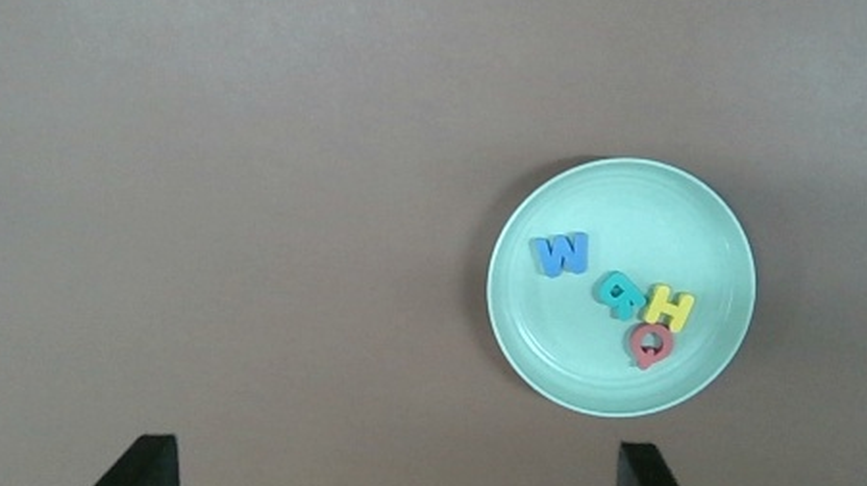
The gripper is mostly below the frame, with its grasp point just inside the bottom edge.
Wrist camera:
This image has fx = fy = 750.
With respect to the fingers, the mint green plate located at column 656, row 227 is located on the right.
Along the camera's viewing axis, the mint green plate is 57.1 cm out.
